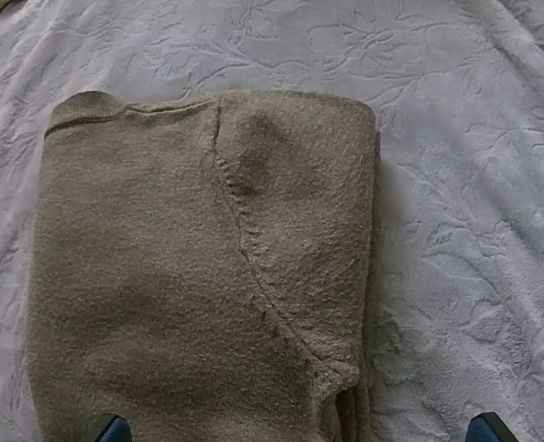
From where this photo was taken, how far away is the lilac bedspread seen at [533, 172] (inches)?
8.4 inches.

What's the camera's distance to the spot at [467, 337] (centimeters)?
19.0 centimeters.

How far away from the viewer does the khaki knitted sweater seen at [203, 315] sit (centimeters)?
19.2 centimeters.

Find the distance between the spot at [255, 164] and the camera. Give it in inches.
8.6 inches.

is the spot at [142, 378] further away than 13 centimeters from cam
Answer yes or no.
Yes.

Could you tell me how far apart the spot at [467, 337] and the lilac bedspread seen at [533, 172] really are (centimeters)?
11.6 centimeters.

